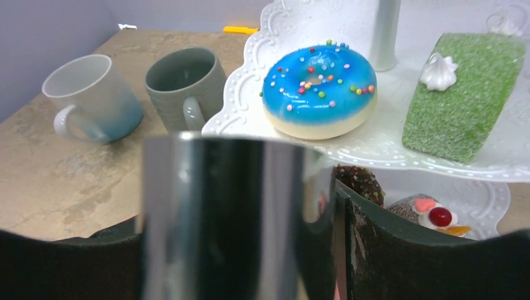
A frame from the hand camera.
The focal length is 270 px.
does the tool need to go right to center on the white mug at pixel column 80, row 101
nope
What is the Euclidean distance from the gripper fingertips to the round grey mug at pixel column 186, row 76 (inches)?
The Euclidean distance from the gripper fingertips to the round grey mug at pixel column 186, row 76 is 10.6in.
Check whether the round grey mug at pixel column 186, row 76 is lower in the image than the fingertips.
Nope.
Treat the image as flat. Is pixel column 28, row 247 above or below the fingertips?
In the image, pixel column 28, row 247 is below the fingertips.
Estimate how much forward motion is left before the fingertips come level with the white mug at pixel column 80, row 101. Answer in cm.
Along the tool axis, the white mug at pixel column 80, row 101 sits beyond the tool tip by 16.4cm.
